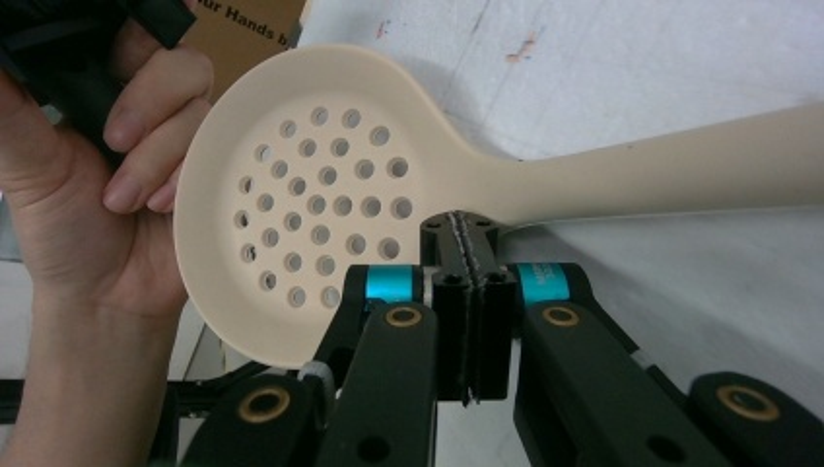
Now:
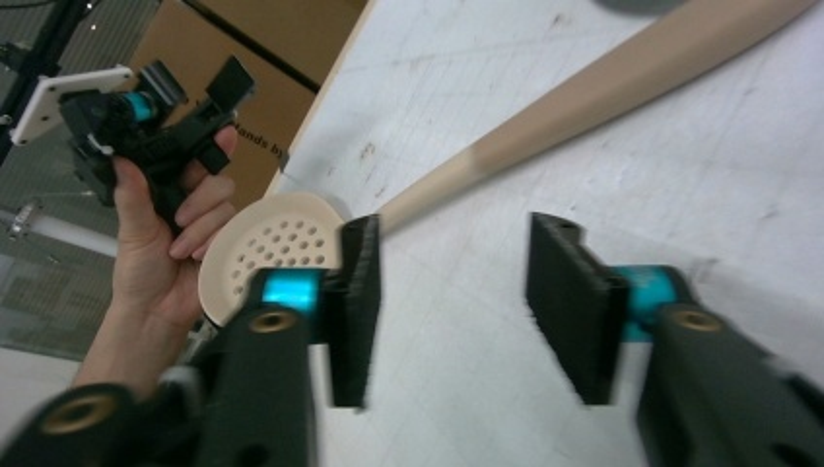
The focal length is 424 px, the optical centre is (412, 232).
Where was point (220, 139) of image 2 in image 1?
out of view
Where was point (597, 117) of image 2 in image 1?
out of view
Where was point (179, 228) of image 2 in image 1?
[118, 155]
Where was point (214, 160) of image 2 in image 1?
[166, 17]
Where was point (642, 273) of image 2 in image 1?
on the gripper
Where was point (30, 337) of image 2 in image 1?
hidden
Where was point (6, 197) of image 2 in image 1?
hidden
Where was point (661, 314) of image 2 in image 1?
on the gripper
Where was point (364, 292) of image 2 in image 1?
on the gripper
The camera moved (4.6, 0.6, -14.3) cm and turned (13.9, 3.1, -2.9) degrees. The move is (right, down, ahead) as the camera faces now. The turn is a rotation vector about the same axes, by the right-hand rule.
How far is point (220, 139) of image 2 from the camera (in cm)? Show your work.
In image 1: out of view, so can't triangulate
Depth ~ 30.9 cm
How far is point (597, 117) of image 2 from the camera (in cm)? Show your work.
In image 1: out of view, so can't triangulate
Depth ~ 15.2 cm
